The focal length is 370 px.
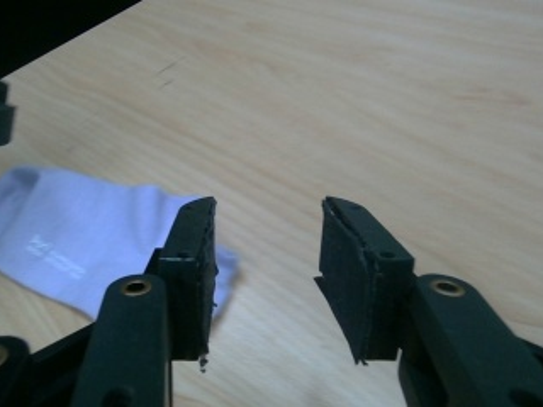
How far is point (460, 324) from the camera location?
0.064 metres

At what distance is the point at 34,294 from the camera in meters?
0.193

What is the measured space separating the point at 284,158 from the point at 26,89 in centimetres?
27.1

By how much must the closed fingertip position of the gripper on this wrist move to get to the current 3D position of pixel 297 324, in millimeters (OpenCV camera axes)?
(13, 51, 63)

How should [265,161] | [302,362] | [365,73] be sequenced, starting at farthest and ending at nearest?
1. [365,73]
2. [265,161]
3. [302,362]

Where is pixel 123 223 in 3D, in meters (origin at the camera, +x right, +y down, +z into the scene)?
(-0.086, 0.011, 0.207)

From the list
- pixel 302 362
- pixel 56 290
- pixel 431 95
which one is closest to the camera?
pixel 302 362

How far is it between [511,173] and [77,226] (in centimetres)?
25.8

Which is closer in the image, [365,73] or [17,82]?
[365,73]

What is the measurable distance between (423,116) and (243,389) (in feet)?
0.686

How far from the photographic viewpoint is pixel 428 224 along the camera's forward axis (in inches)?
8.12

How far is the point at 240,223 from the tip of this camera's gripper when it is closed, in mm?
104

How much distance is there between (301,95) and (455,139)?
11.2 centimetres

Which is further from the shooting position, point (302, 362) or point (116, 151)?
point (116, 151)

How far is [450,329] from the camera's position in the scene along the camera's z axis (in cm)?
6.2

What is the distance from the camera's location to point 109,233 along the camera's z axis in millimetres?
206

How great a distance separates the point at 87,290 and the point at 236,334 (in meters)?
0.084

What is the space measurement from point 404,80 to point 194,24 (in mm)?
225

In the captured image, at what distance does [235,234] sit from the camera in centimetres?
21.0

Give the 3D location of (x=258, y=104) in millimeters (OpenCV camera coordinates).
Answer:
(-10, -77, 285)

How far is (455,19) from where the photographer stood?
0.341 m

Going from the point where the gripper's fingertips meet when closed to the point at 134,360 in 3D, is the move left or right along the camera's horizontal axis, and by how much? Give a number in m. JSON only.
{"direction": "left", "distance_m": 0.018}

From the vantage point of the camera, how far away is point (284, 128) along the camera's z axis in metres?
0.266

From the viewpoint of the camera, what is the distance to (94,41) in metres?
0.379

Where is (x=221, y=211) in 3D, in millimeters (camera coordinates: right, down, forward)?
(-31, 5, 221)

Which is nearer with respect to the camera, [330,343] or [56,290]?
[330,343]

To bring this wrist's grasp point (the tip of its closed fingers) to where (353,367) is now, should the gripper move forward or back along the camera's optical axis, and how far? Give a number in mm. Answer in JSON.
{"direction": "forward", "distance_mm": 50}
